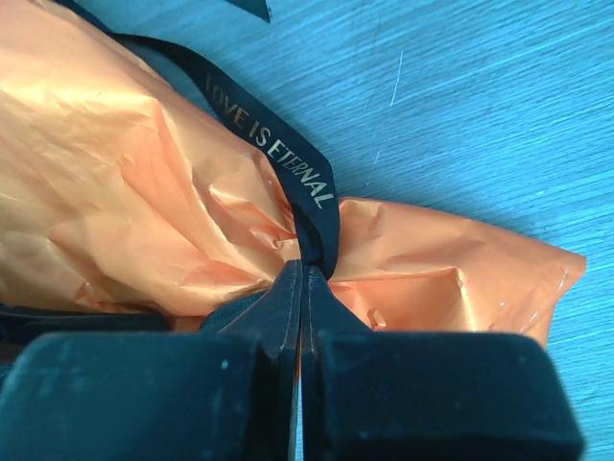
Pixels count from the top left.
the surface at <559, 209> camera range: 19.8 cm
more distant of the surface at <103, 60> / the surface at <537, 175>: The surface at <537, 175>
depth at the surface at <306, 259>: 15.8 cm
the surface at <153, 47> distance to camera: 21.5 cm
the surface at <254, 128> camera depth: 19.6 cm
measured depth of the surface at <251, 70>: 21.3 cm
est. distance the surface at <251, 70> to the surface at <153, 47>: 5.9 cm
